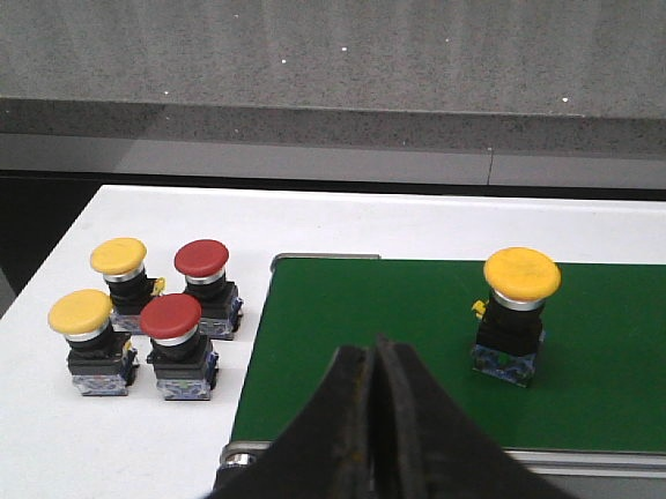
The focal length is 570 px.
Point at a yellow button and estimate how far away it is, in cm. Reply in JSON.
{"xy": [523, 274], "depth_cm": 29.7}
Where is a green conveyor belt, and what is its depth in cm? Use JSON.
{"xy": [638, 375], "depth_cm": 33.1}
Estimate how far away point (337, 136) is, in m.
0.56
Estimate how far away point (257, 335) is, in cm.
36.0
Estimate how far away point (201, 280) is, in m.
0.40
